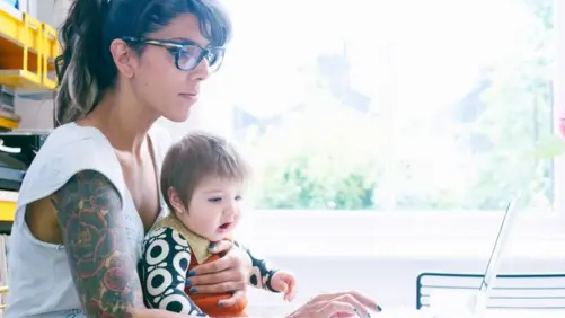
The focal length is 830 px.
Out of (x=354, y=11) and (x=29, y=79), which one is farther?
(x=354, y=11)

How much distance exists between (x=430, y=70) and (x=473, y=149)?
34 cm

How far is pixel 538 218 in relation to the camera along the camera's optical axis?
10.1ft

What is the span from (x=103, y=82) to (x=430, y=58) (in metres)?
1.86

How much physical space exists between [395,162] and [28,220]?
1.99 meters

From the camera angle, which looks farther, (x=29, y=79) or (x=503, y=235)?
(x=29, y=79)

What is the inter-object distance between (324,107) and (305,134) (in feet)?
0.43

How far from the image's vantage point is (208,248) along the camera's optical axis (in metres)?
1.56

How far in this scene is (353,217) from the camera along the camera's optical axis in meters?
3.15

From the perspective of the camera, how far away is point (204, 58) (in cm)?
160

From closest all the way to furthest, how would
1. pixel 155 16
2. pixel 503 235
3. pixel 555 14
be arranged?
pixel 503 235, pixel 155 16, pixel 555 14

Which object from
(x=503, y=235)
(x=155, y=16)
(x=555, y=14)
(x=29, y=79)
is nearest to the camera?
(x=503, y=235)

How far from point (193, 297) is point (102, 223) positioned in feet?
0.92

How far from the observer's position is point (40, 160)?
1.39 m

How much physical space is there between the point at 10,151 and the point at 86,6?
3.11 feet

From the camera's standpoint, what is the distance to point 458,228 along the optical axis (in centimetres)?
311

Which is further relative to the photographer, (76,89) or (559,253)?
(559,253)

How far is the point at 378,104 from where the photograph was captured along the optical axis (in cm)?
321

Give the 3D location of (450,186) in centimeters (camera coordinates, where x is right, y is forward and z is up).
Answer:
(64, 319, -11)

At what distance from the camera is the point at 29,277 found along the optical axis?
144 cm

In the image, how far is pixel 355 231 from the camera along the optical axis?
3.13m

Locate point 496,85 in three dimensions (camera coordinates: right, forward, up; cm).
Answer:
(82, 318, 28)

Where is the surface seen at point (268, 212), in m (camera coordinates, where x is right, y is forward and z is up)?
(-0.05, 3.18, -0.21)
